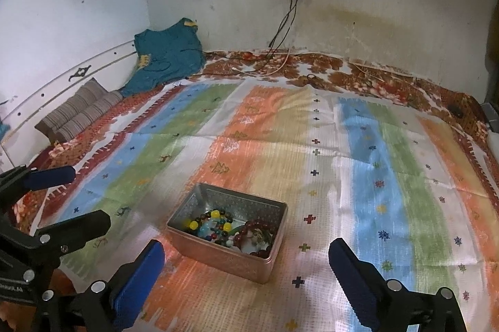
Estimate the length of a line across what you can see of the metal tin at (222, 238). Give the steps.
True size ≈ 10.9 cm
Edge pixels: (213, 266), (238, 191)
Size in pixels = √((238 - 213)² + (266 - 191)²) = 79 px
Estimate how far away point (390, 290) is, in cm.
6.2
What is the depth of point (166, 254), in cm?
29.0
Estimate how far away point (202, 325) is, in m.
0.205
